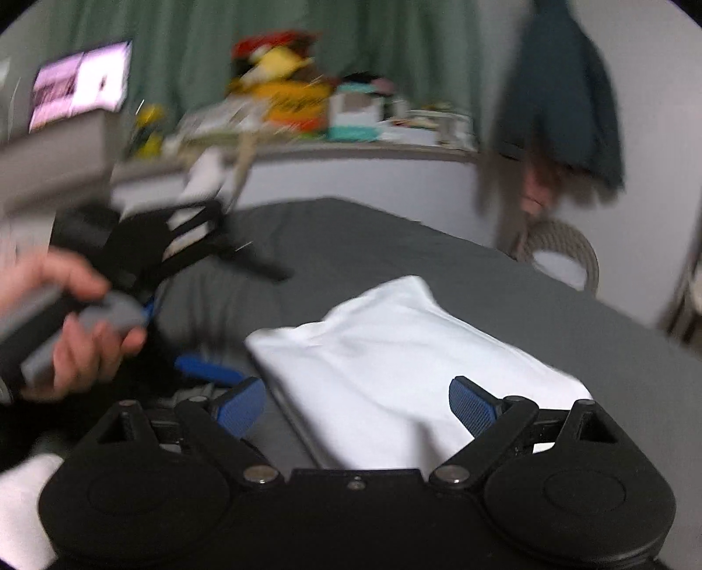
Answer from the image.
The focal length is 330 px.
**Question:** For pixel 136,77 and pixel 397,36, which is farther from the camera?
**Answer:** Pixel 397,36

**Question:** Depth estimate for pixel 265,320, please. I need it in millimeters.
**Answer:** ~345 millimetres

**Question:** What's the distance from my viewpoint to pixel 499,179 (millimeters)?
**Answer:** ~1375 millimetres

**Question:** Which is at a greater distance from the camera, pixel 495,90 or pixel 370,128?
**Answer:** Pixel 495,90

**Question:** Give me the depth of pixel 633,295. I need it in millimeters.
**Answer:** ~1112 millimetres

